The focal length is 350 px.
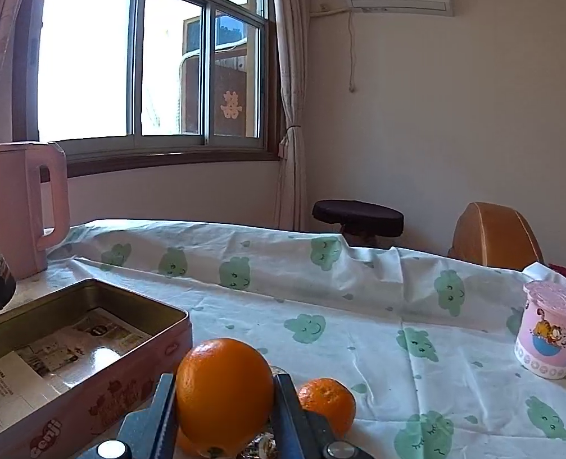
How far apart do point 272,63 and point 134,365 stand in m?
2.466

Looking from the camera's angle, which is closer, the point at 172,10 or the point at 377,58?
the point at 172,10

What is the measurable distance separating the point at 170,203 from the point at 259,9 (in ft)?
5.558

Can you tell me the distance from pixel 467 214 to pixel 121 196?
1636 mm

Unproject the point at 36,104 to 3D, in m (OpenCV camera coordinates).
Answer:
(-0.870, -0.522, 0.990)

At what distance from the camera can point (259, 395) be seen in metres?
0.092

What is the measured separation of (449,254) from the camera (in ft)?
6.683

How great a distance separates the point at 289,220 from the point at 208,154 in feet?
2.798

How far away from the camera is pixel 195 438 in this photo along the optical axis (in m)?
0.084

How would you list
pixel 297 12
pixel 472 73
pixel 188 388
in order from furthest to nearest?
1. pixel 297 12
2. pixel 472 73
3. pixel 188 388

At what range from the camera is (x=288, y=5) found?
2.085 metres

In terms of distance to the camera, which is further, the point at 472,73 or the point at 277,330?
the point at 472,73

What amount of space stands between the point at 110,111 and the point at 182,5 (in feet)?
2.752

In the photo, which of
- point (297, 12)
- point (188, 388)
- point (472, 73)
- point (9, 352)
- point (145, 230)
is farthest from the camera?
point (297, 12)

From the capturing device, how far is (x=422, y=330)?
14.55 inches

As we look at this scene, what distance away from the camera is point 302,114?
7.924 ft

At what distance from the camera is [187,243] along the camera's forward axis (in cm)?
47.5

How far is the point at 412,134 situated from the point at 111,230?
2.275 meters

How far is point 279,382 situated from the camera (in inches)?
3.92

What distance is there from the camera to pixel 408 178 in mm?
2367

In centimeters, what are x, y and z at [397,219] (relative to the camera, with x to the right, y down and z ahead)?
(69.6, -7.9, 202.2)

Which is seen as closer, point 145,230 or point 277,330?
point 277,330

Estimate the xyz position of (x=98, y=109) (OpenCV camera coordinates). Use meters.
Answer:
(-0.781, -0.574, 1.321)
